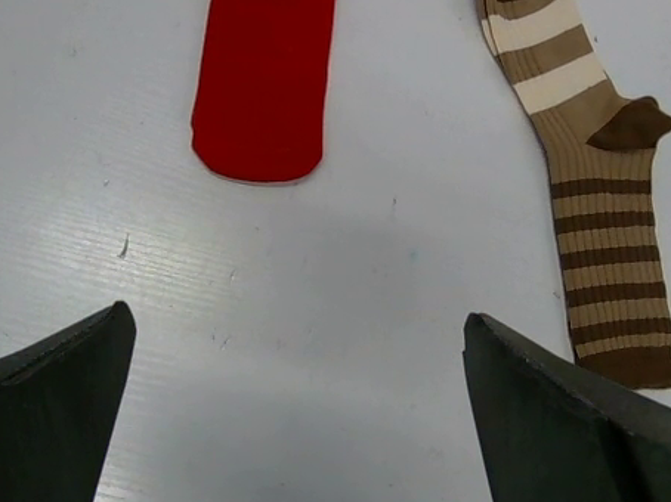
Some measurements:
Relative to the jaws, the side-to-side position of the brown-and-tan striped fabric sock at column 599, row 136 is 0.197 m to the right.
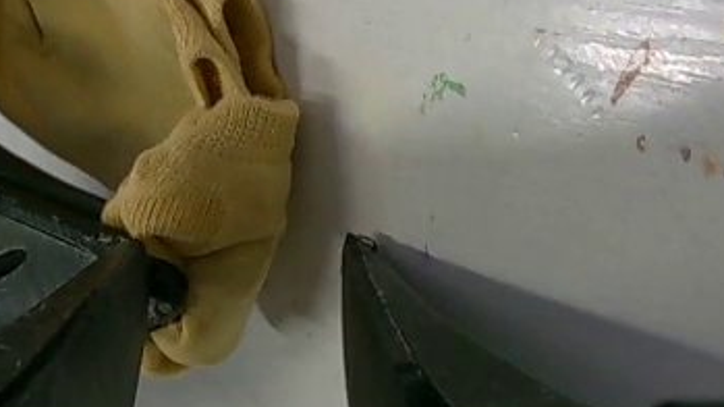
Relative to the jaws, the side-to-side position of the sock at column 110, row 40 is 0.034 m to the left.
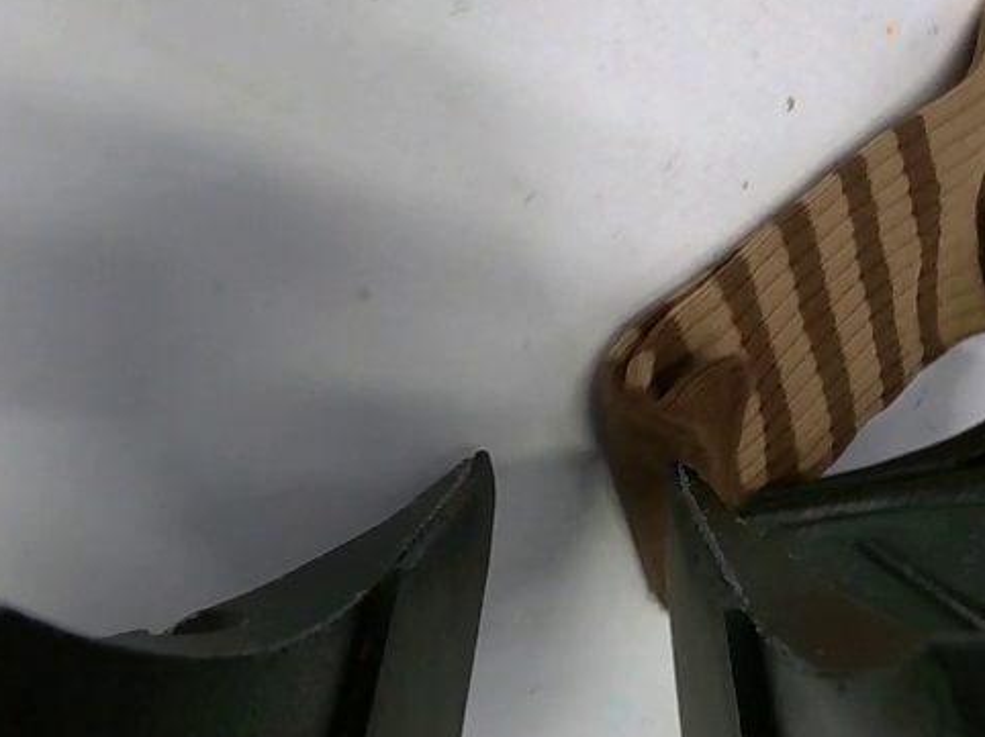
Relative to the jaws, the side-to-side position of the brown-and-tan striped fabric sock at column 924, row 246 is 0.093 m to the right.
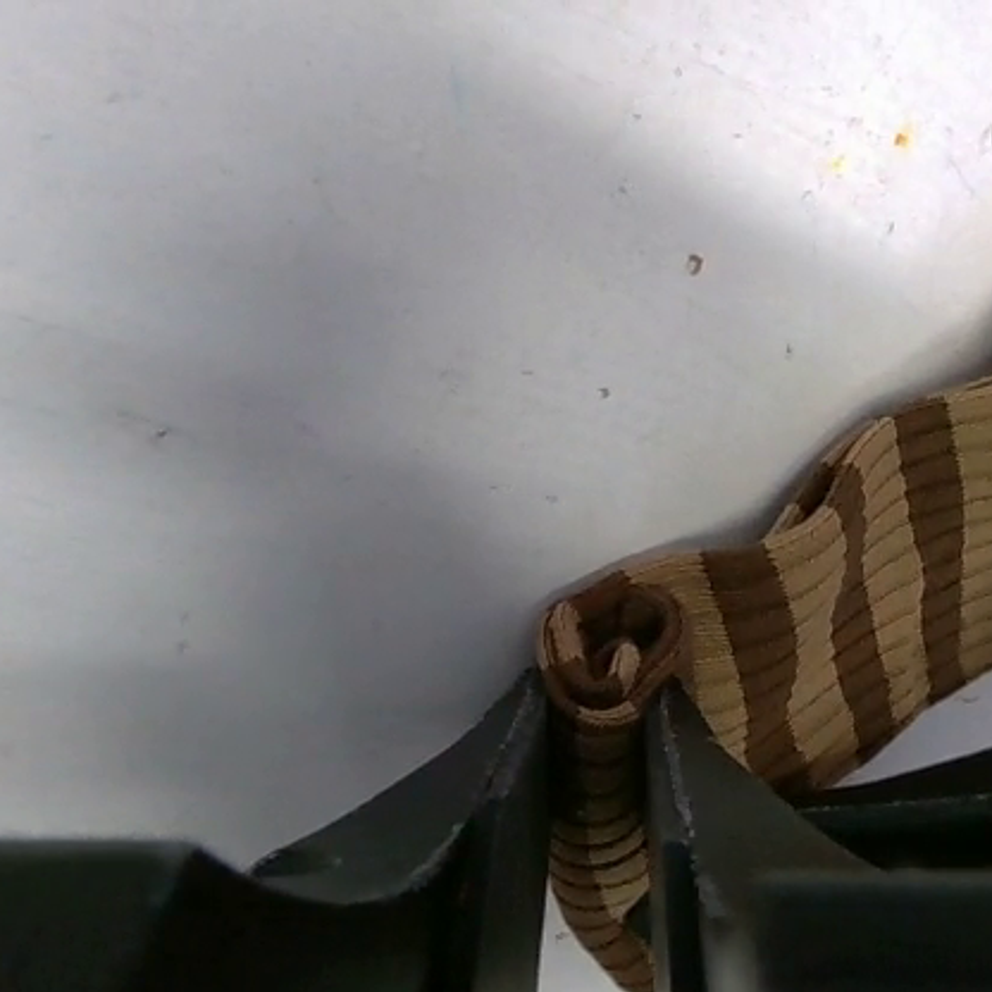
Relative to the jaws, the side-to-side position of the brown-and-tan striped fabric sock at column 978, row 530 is 0.076 m to the right.
